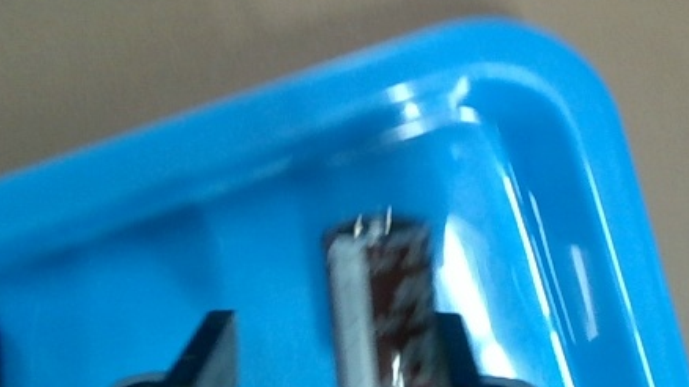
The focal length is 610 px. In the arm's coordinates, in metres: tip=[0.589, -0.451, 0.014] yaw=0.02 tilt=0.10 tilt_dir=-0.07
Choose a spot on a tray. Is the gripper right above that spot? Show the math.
Tray: at (554, 81)
Going straight down, the gripper lands at: (333, 364)
Gap right in the picture ≈ 0.055 m
Gap up in the picture ≈ 0.076 m
Picture right, in the arm's axes = (cos(yaw), sin(yaw)) = (cos(0.02), sin(0.02)) = (1.000, 0.020)
Picture up, in the arm's axes = (-sin(yaw), cos(yaw)) = (-0.020, 1.000)
Move = gap right × picture right + gap up × picture up = 0.055 × (1.000, 0.020) + 0.076 × (-0.020, 1.000) = (0.053, 0.077) m
Goal = tip + move = (0.589, -0.451) + (0.053, 0.077) = (0.642, -0.374) m
Length of the move = √(0.053² + 0.077²) = 0.093 m
Lined up (within 0.02 m)? 0.093 ≥ 0.02, so no
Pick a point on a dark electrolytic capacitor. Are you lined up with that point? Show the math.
Dark electrolytic capacitor: at (384, 316)
Going straight down, the gripper lands at: (333, 364)
Gap right in the picture ≈ 0.012 m
Gap up in the picture ≈ 0.021 m
Picture right, in the arm's axes = (cos(yaw), sin(yaw)) = (cos(0.02), sin(0.02)) = (1.000, 0.020)
Picture up, in the arm's axes = (-sin(yaw), cos(yaw)) = (-0.020, 1.000)
Move = gap right × picture right + gap up × picture up = 0.012 × (1.000, 0.020) + 0.021 × (-0.020, 1.000) = (0.012, 0.021) m
Goal = tip + move = (0.589, -0.451) + (0.012, 0.021) = (0.601, -0.430) m
Length of the move = √(0.012² + 0.021²) = 0.024 m
Lined up (within 0.02 m)? 0.024 ≥ 0.02, so no
